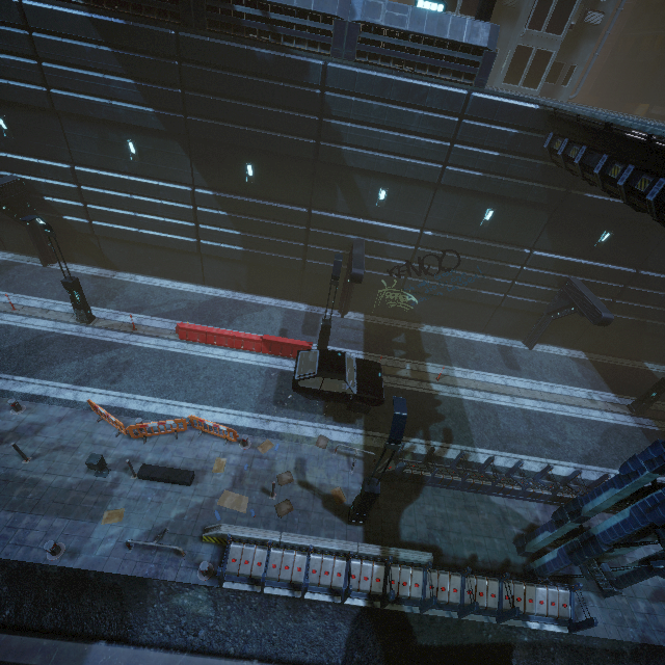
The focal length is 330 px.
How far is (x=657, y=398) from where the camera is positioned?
17359 mm

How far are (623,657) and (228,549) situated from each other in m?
12.8

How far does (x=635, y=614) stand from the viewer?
1087 centimetres

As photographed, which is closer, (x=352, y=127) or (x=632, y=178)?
(x=632, y=178)

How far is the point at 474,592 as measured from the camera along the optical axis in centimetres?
1018

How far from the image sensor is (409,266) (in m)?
19.1

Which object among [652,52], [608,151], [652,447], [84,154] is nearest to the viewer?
[652,447]

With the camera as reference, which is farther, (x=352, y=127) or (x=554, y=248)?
(x=554, y=248)

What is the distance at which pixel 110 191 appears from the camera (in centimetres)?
1733

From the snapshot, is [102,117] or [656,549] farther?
[102,117]

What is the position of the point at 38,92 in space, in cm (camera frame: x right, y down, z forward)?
(-1297, -1058, 1469)

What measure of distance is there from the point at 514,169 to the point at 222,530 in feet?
60.9

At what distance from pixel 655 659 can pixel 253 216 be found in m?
23.0

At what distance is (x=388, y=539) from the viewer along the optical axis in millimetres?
11406

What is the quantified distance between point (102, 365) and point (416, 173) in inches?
666

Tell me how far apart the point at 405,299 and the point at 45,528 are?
1857cm

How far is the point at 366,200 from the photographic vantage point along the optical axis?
16.8 m

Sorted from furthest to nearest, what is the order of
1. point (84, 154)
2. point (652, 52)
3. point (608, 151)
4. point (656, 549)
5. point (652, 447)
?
1. point (652, 52)
2. point (84, 154)
3. point (656, 549)
4. point (608, 151)
5. point (652, 447)

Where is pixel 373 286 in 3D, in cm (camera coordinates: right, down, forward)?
(246, -278, 1997)

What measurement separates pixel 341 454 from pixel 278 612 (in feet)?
17.5

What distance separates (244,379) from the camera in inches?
617

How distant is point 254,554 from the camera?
32.5 ft

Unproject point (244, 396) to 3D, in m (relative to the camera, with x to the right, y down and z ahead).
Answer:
(-3.95, 2.88, 14.96)
